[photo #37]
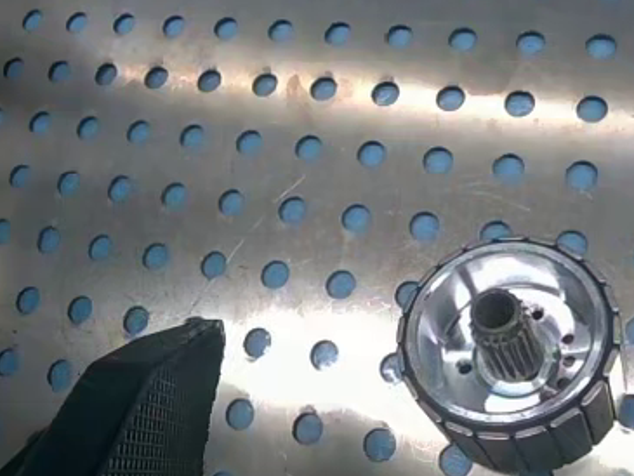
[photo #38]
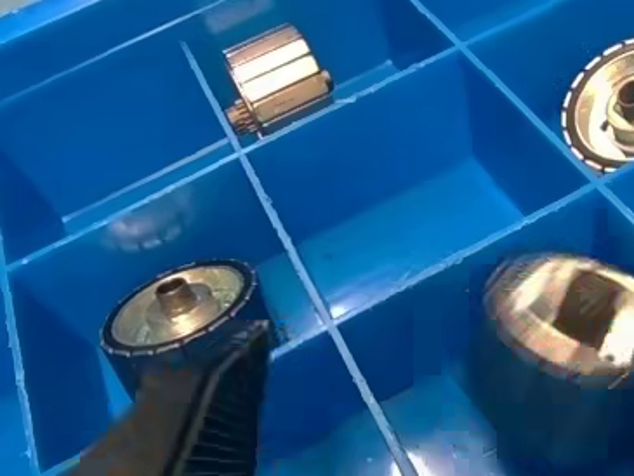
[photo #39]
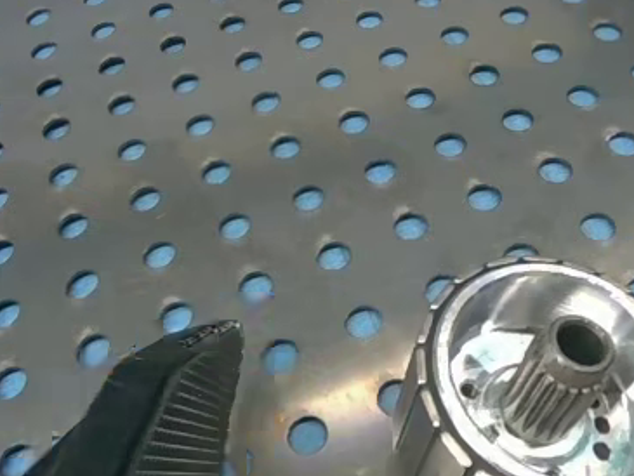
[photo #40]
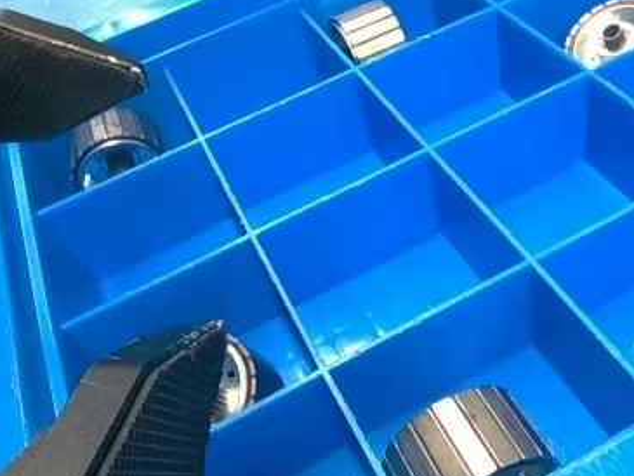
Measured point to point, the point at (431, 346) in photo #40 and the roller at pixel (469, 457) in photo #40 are 1.4 inches apart.
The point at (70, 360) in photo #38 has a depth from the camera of 6.1 inches.
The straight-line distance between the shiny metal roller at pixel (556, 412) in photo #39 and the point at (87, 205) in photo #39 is 4.3 inches.
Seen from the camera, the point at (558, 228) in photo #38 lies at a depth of 5.2 inches.
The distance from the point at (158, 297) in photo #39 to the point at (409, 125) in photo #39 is 2.5 inches.
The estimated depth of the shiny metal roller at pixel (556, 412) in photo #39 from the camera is 3.2 inches.
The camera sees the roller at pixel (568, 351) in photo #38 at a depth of 4.4 inches.
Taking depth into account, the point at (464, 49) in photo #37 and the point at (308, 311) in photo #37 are 3.7 inches apart.
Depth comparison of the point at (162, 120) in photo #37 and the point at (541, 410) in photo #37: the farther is the point at (162, 120) in photo #37.
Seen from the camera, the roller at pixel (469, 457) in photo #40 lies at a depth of 5.5 inches.
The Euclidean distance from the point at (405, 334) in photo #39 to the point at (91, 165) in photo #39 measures 3.3 inches.
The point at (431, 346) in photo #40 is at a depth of 6.7 inches.
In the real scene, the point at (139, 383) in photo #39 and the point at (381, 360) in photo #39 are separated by 2.1 inches, point to point.
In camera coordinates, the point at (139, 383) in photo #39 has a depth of 3.0 inches.
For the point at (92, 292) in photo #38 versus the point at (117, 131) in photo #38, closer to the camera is the point at (92, 292) in photo #38.
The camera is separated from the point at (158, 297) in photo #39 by 5.3 inches.
